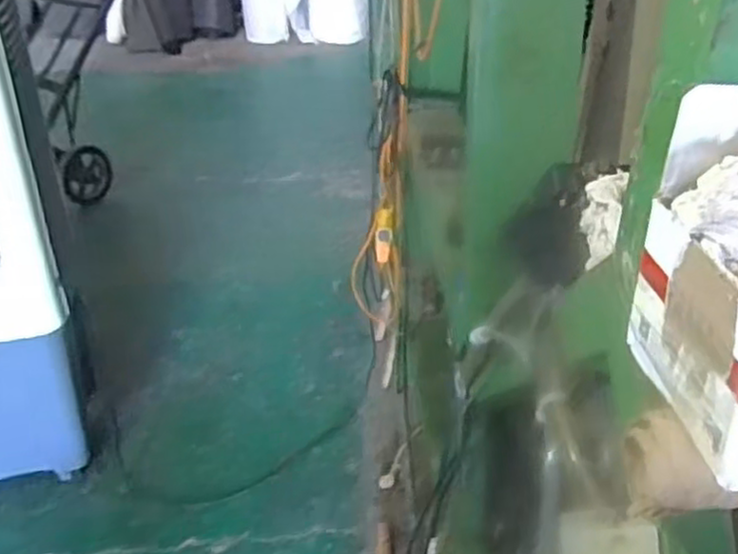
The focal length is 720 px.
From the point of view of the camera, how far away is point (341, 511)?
2.209 m

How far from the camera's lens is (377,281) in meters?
2.142

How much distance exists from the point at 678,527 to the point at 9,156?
64.84 inches

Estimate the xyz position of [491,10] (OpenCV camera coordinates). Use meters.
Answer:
(0.131, -0.279, 0.751)

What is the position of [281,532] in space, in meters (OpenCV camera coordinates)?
(-0.225, 0.704, 2.057)

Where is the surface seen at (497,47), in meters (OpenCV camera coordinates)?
(0.140, -0.245, 0.761)

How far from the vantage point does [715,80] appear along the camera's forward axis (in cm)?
28.2

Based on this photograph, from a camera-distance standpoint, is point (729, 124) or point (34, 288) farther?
point (34, 288)

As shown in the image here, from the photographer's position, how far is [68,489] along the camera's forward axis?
2.184 m

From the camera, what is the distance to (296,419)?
230.5 cm

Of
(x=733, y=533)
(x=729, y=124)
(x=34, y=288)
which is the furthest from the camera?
(x=34, y=288)

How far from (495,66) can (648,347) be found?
513mm

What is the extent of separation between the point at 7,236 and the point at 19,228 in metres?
0.029

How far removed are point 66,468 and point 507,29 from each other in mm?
1824

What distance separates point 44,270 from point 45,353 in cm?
24.2

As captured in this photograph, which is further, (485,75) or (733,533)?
(485,75)

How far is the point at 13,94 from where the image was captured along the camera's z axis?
1641 mm

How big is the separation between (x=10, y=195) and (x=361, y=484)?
1241mm

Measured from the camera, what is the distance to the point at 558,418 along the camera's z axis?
0.461m

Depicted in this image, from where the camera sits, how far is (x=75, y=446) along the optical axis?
208.8 centimetres

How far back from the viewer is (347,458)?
7.562 feet

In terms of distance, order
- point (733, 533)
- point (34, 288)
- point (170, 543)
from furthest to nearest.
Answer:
point (170, 543) → point (34, 288) → point (733, 533)
